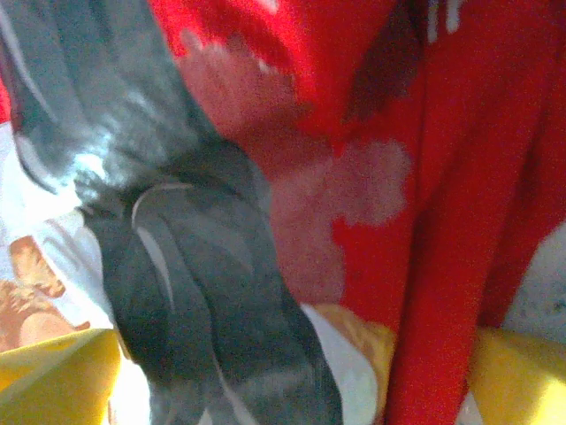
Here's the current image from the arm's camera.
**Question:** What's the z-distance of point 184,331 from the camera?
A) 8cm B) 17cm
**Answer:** A)

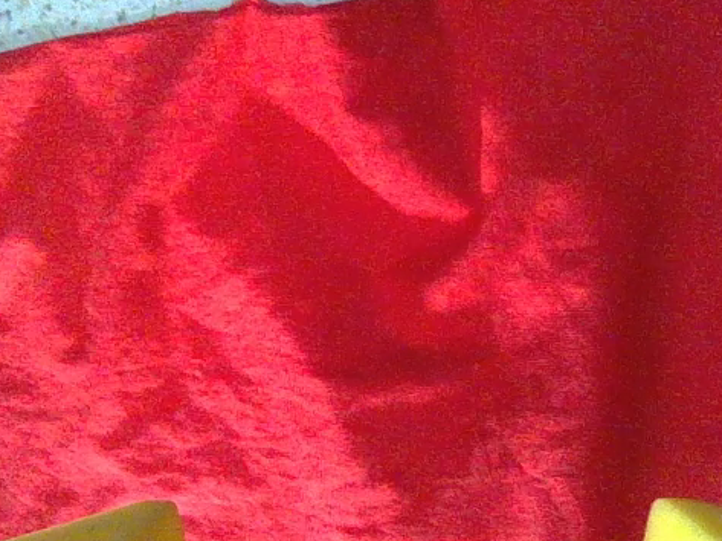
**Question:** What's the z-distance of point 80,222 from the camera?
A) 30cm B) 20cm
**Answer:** B)

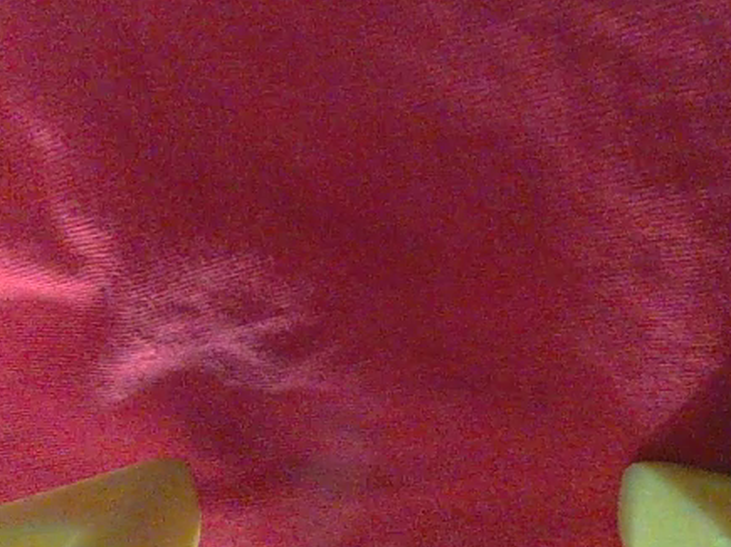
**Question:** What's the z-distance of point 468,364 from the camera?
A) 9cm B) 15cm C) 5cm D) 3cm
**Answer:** A)

